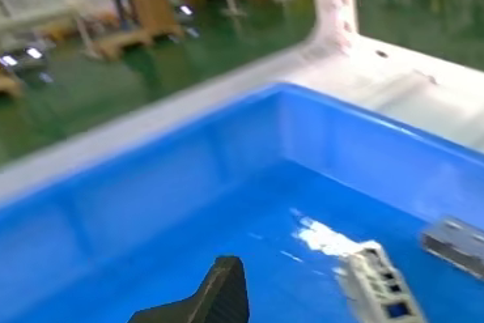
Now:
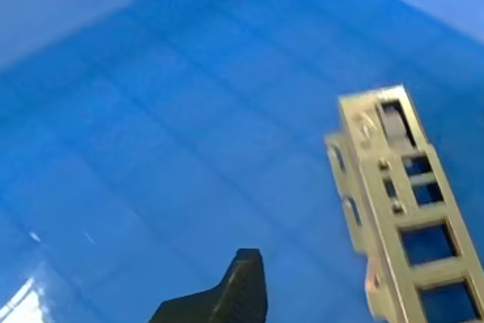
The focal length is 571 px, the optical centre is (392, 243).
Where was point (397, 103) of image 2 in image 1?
[373, 249]
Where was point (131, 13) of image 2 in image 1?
[211, 209]
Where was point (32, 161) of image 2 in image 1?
[172, 290]
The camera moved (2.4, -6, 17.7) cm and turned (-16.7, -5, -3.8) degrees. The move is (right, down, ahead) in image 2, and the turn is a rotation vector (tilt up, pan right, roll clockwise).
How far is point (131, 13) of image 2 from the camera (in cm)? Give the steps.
Same point in image 1: (211, 209)
Lens distortion: small
Without the rotation = (211, 209) rotated by (16.7, 5, 3.8) degrees = (263, 26)
Disparity in x = 263 - 131 = 132 px
Pixels from centre = 263 - 392 = -129 px
Depth = (focal length * move right - pixels from centre * move ahead) / disparity = (571 * 2.4 - (-129) * 17.7) / 132 = (1370.4 - (-2283.3)) / 132 = 3653.7 / 132 = 27.7 cm
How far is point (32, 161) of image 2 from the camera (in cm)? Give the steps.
Same point in image 1: (172, 290)
Lens distortion: small
Without the rotation = (172, 290) rotated by (16.7, 5, 3.8) degrees = (227, 110)
Disparity in x = 227 - 32 = 195 px
Pixels from centre = 227 - 392 = -165 px
Depth = (focal length * move right - pixels from centre * move ahead) / disparity = (571 * 2.4 - (-165) * 17.7) / 195 = (1370.4 - (-2920.5)) / 195 = 4290.9 / 195 = 22.0 cm
